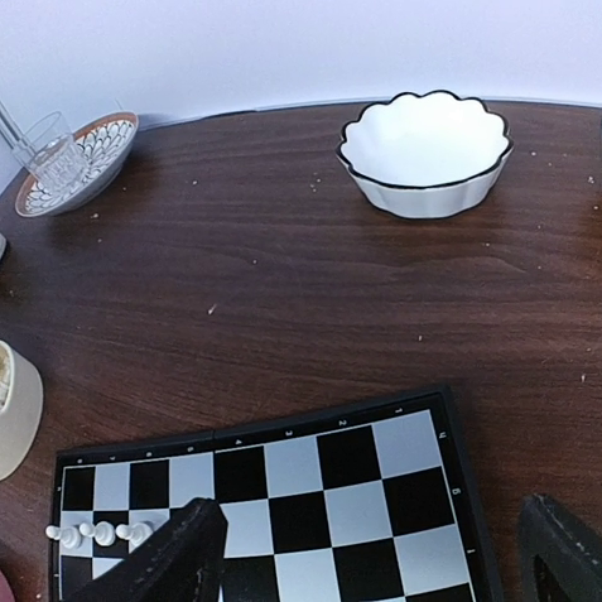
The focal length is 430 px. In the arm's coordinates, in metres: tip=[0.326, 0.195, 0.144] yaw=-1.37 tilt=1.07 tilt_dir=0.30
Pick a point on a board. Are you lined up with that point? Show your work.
Board: at (348, 501)
Where the gripper would land, going straight down: (415, 548)
Error right in the image: about -0.033 m
Error up in the image: about 0.026 m
Image right, in the arm's axes = (cos(yaw), sin(yaw)) = (cos(-1.37), sin(-1.37)) = (0.199, -0.980)
Image up, in the arm's axes = (-sin(yaw), cos(yaw)) = (0.980, 0.199)
Move = error right * image right + error up * image up = -0.033 * (0.199, -0.980) + 0.026 * (0.980, 0.199) = (0.019, 0.038) m
Target = tip + move = (0.326, 0.195) + (0.019, 0.038) = (0.345, 0.233) m
Distance to move = sqrt(0.019^2 + 0.038^2) = 0.042 m
Lined up (within 0.02 m)? 0.042 >= 0.02, so no
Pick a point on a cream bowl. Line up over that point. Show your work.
Cream bowl: at (424, 157)
Where the gripper would land, going straight down: (415, 548)
Error right in the image: about 0.032 m
Error up in the image: about 0.304 m
Image right, in the arm's axes = (cos(yaw), sin(yaw)) = (cos(-1.37), sin(-1.37)) = (0.199, -0.980)
Image up, in the arm's axes = (-sin(yaw), cos(yaw)) = (0.980, 0.199)
Move = error right * image right + error up * image up = 0.032 * (0.199, -0.980) + 0.304 * (0.980, 0.199) = (0.304, 0.029) m
Target = tip + move = (0.326, 0.195) + (0.304, 0.029) = (0.630, 0.224) m
Distance to move = sqrt(0.304^2 + 0.029^2) = 0.305 m
Already lined up (within 0.02 m)? 0.305 >= 0.02, so no
